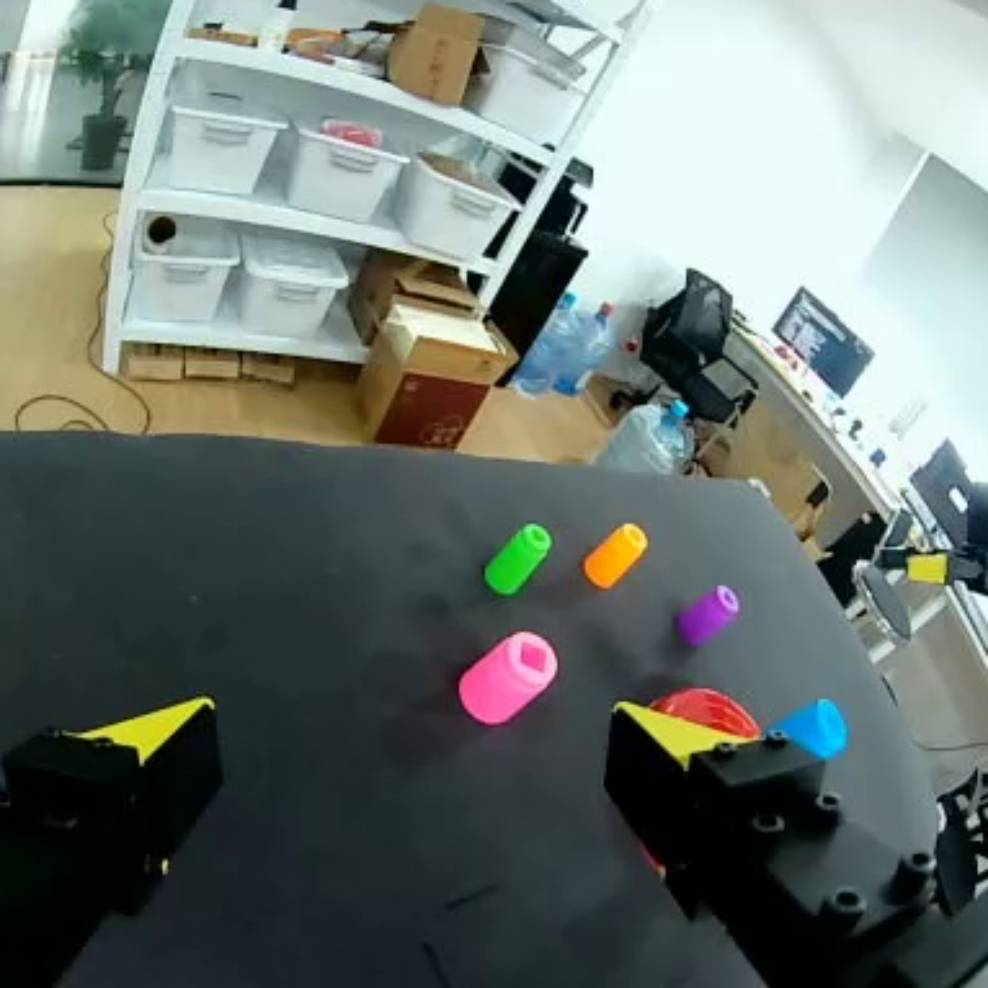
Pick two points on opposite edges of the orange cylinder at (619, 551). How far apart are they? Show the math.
Physical span ≈ 5.9 cm
Opposite edges: (591, 581), (640, 531)
Span in pixels = √((640 − 591)² + (581 − 531)²) = 70 px
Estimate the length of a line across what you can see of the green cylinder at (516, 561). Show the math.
Physical span ≈ 5.6 cm
Opposite edges: (494, 588), (544, 529)
Span in pixels = √((544 − 494)² + (588 − 529)²) = 77 px
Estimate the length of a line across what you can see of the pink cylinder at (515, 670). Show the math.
Physical span ≈ 6.2 cm
Opposite edges: (470, 711), (547, 642)
Span in pixels = √((547 − 470)² + (711 − 642)²) = 103 px
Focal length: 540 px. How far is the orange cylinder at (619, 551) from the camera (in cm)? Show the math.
Distance from the camera = focal length × physical span ÷ span in pixels = 540 × 5.9 ÷ 70 = 45.5 cm
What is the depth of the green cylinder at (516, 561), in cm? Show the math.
Distance from the camera = focal length × physical span ÷ span in pixels = 540 × 5.6 ÷ 77 = 39.3 cm
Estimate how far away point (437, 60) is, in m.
1.048
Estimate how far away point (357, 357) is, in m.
1.703
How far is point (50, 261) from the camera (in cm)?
157.8
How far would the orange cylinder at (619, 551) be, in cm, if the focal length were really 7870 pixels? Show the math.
Distance from the camera = focal length × physical span ÷ span in pixels = 7870 × 5.9 ÷ 70 = 663.3 cm
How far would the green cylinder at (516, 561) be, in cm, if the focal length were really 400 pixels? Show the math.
Distance from the camera = focal length × physical span ÷ span in pixels = 400 × 5.6 ÷ 77 = 29.1 cm
